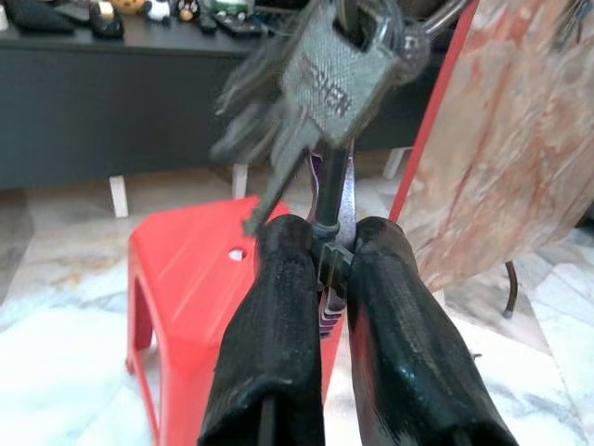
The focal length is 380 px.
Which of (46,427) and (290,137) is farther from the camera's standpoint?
(46,427)

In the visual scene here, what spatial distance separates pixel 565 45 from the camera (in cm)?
57.2

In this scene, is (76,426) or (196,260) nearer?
(196,260)

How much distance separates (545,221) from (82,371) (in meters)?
1.221

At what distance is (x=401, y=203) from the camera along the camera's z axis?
2.032 ft

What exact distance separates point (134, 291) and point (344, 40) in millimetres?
692

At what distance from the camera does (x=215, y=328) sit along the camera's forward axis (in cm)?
48.2

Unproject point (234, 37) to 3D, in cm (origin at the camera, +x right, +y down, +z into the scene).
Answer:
(-18.1, -52.9, 108.9)

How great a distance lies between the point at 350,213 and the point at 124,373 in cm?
94.8

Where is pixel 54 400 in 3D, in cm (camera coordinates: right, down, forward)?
(-51.6, 38.0, 80.5)

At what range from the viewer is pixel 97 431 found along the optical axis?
772 mm

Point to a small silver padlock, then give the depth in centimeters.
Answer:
[342,76], 7.1 centimeters

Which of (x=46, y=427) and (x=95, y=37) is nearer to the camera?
(x=46, y=427)

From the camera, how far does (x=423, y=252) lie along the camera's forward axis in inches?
29.58

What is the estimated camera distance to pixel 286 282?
6.7cm

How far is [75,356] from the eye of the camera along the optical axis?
0.883m

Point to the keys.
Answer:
[264,131]

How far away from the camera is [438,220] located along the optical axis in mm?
704

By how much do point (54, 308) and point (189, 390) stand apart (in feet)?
2.223
